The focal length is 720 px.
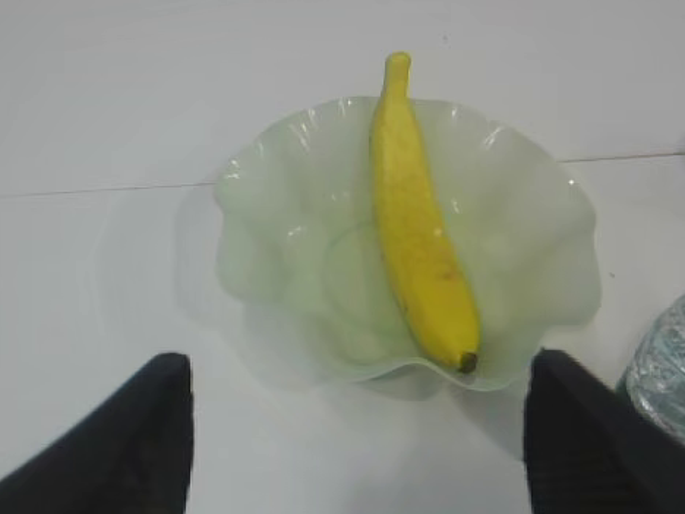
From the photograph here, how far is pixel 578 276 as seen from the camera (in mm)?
389

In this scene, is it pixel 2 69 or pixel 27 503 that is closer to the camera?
pixel 27 503

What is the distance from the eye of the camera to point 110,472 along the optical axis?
0.285ft

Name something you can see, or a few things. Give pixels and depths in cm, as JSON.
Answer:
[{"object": "banana", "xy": [417, 230], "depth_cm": 42.3}, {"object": "plate", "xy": [542, 201], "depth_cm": 43.3}]

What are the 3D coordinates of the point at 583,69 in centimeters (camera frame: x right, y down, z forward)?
(20.4, -15.9, 60.4)

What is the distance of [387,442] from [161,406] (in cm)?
28.3

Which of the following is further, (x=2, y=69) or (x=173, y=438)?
(x=2, y=69)

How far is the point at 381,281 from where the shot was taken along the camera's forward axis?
17.24 inches

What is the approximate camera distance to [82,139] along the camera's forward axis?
509 millimetres

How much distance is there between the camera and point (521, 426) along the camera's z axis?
1.260ft

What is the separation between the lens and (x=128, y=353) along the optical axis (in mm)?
400

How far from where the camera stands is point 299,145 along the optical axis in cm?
45.4

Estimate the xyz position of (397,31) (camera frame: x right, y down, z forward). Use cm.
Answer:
(4.9, -19.9, 62.6)

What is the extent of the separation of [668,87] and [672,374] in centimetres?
39.3

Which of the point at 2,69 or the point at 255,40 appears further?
the point at 255,40

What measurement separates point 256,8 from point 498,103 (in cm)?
23.5

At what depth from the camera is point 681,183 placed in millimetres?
518

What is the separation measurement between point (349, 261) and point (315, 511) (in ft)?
0.505
